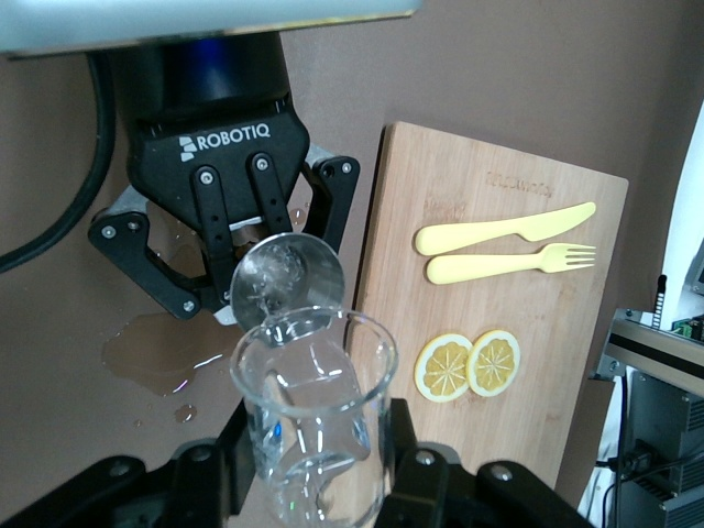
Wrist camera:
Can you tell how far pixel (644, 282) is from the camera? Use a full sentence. Pixel (644, 282) sits 16.6 inches from the camera.
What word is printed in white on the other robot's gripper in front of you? ROBOTIQ
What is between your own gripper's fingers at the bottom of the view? A clear drinking glass
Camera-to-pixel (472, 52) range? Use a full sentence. In this image, the depth of pixel (472, 52) is roughly 12.7 inches.
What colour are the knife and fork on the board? Pale yellow
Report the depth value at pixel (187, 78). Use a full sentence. In camera coordinates, pixel (187, 78) has a depth of 5.7 inches.
